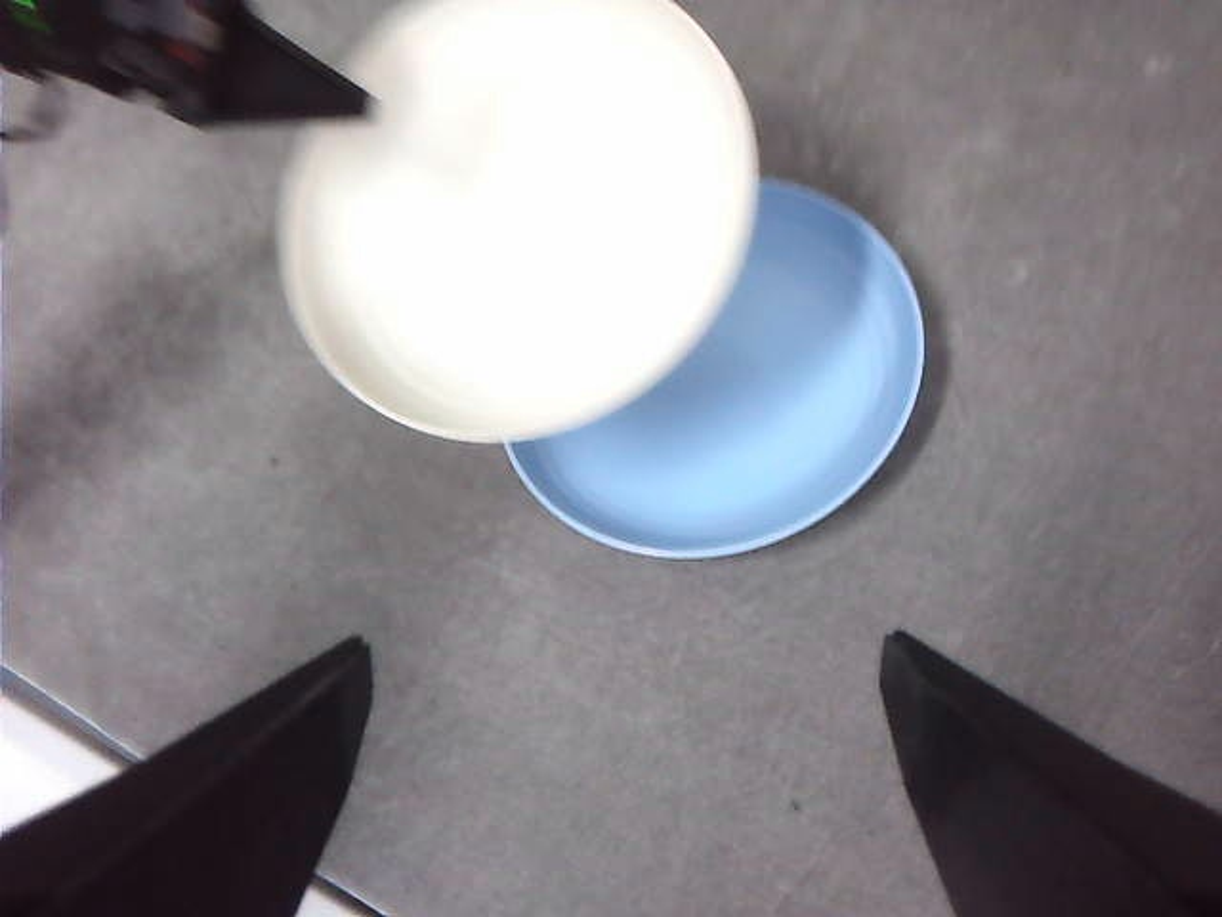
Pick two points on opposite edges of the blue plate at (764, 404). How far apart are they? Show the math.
Real size ≈ 18.8 cm
Edge pixels: (608, 545), (894, 250)
Apparent size = √((894 − 608)² + (545 − 250)²) = 411 px
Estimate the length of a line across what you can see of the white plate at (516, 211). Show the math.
Real size ≈ 20.4 cm
Edge pixels: (277, 221), (751, 221)
Apparent size = 751 − 277 = 474 px
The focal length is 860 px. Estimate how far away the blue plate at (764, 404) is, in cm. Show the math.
Distance from the camera = focal length × real size / apparent size = 860 × 18.8 / 411 = 39.3 cm
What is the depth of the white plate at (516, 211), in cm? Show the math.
Distance from the camera = focal length × real size / apparent size = 860 × 20.4 / 474 = 37.0 cm
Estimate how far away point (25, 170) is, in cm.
63.0
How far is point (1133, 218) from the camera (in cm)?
40.4
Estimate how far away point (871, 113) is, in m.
0.47
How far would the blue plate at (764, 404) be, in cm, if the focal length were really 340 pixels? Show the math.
Distance from the camera = focal length × real size / apparent size = 340 × 18.8 / 411 = 15.6 cm
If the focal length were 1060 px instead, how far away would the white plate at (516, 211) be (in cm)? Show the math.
Distance from the camera = focal length × real size / apparent size = 1060 × 20.4 / 474 = 45.6 cm
